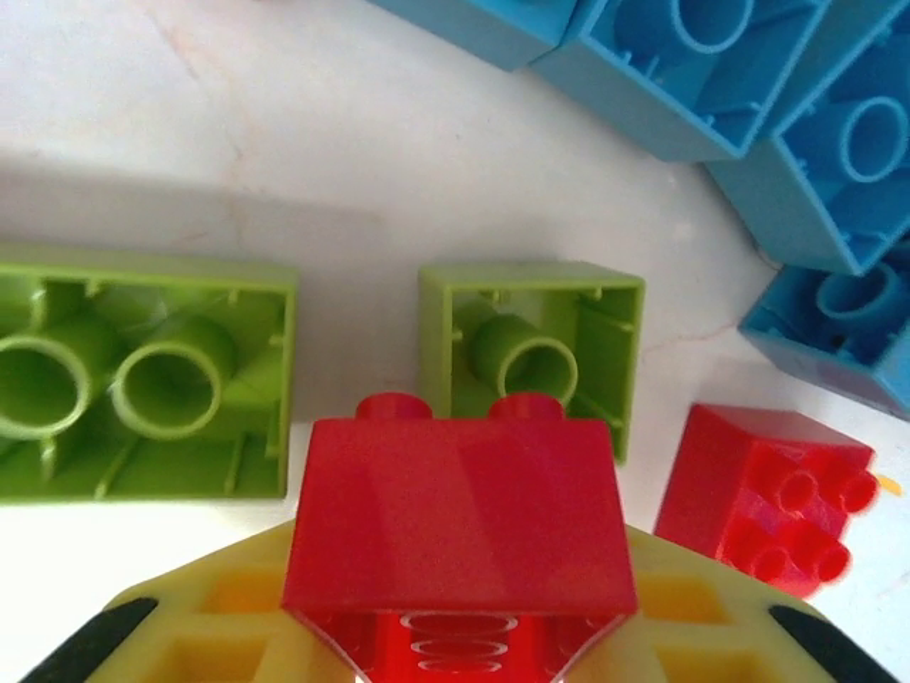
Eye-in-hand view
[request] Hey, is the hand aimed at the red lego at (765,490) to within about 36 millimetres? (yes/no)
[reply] No
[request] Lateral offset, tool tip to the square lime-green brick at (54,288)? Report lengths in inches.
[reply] For the square lime-green brick at (54,288): 2.1 inches to the left.
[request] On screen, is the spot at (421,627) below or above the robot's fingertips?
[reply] The spot at (421,627) appears below the robot's fingertips in the camera image.
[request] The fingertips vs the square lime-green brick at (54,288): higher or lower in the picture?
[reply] In the picture, the fingertips appear lower than the square lime-green brick at (54,288).
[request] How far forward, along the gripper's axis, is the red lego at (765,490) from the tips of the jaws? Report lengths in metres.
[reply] Approx. 0.014 metres.
